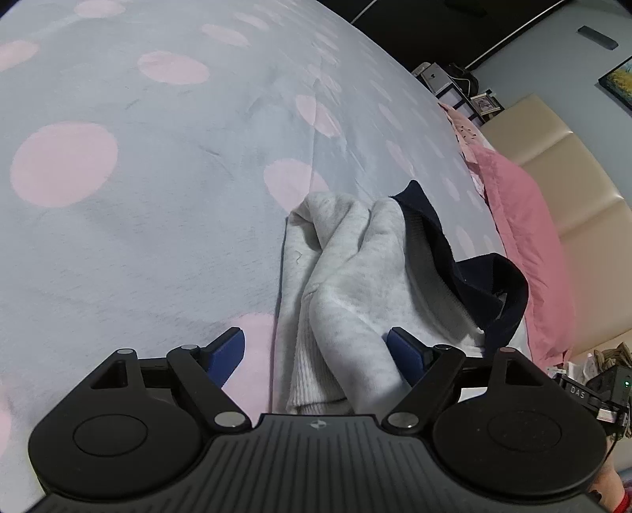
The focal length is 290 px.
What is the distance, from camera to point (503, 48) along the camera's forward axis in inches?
59.79

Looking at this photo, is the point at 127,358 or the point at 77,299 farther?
the point at 77,299

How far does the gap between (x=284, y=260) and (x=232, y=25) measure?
388 mm

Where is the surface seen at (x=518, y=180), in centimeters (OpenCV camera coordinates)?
(63.5, -26.7, 75.3)

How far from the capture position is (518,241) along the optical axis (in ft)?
2.245

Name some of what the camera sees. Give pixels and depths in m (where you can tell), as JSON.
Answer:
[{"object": "bed", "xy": [157, 197], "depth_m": 0.150}, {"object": "padded beige headboard", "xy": [572, 166]}]

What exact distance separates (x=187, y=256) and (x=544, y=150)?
1527 mm

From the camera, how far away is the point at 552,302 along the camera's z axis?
1.914 feet

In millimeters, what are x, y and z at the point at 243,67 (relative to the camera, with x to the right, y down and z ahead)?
(-85, -223, 271)

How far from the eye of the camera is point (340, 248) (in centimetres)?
16.2

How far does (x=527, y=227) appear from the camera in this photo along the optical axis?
2.262 ft

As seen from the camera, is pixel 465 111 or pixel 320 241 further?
pixel 465 111

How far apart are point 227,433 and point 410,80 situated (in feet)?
4.271

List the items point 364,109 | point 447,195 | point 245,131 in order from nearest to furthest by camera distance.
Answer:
point 245,131 → point 364,109 → point 447,195

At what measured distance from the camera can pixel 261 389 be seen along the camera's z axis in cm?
14.2

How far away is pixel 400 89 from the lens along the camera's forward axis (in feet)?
2.440

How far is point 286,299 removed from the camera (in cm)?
17.1

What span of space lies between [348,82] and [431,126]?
0.403 m
